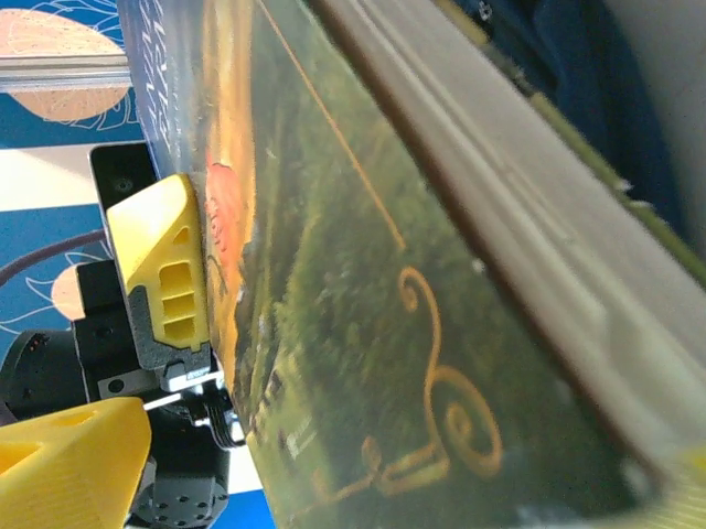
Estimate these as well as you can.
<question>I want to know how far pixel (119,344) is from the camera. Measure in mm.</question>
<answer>Approximately 186 millimeters.</answer>
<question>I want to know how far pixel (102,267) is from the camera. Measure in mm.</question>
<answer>Approximately 195 millimeters.</answer>
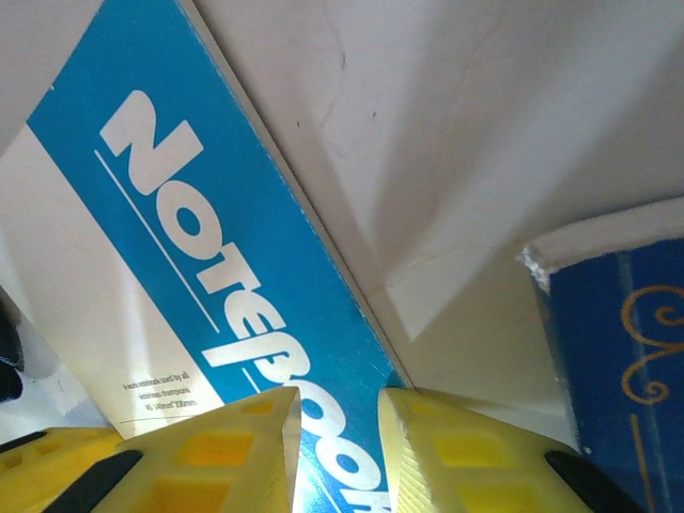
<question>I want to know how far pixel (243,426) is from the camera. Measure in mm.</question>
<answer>Approximately 72 millimeters.</answer>
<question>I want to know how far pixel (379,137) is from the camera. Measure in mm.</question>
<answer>Approximately 63 millimeters.</answer>
